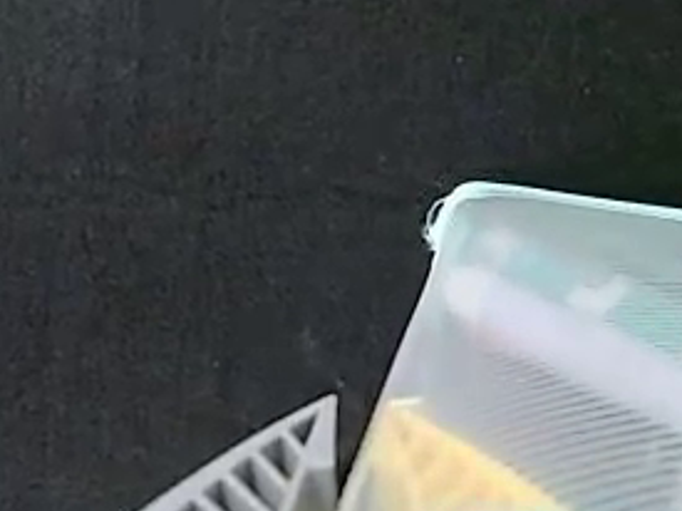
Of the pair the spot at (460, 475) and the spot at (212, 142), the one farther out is the spot at (212, 142).
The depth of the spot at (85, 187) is 23.9 centimetres.
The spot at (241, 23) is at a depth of 23.3 centimetres.
